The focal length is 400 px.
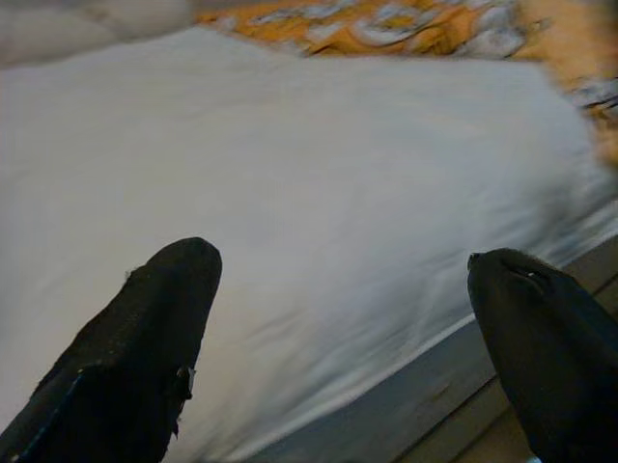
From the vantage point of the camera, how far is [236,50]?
38.49 inches

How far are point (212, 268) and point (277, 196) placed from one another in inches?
15.31

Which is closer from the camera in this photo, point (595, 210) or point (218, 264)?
point (218, 264)

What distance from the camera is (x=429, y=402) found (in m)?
0.471

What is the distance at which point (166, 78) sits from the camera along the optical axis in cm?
87.2

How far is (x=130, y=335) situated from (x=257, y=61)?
0.942 meters

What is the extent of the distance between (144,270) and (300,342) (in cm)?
28.0

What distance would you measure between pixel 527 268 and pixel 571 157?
0.548 m

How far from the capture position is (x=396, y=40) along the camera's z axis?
0.826 meters

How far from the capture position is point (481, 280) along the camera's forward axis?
0.095m

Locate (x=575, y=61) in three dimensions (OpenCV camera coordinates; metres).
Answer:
(0.448, -0.295, 0.674)

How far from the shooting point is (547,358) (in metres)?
0.070

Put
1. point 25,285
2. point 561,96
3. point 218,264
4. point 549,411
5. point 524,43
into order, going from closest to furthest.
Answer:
1. point 549,411
2. point 218,264
3. point 25,285
4. point 561,96
5. point 524,43

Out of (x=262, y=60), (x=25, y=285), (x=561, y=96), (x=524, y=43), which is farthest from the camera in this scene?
(x=262, y=60)

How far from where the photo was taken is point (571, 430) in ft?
0.215

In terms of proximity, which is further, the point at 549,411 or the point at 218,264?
the point at 218,264

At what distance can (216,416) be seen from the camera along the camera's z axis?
0.310m

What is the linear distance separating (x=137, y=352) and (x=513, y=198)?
49.8cm

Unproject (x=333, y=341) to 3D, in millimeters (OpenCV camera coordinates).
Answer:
(19, 95, 353)

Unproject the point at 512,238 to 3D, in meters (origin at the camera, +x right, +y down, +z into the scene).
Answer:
(0.225, 0.005, 0.447)

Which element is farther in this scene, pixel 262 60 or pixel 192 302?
pixel 262 60

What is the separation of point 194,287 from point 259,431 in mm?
270

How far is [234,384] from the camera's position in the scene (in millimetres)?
322
